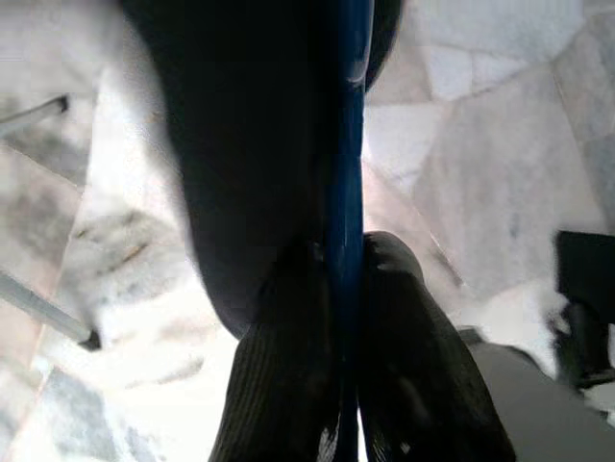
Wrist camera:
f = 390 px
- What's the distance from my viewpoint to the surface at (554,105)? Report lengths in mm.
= 625
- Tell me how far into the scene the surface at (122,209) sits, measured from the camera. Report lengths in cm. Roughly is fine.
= 68
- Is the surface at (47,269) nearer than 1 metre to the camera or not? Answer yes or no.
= Yes
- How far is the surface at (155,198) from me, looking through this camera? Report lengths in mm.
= 673
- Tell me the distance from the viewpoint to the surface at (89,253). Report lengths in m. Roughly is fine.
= 0.68
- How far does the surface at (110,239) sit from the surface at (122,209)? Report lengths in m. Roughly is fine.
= 0.06
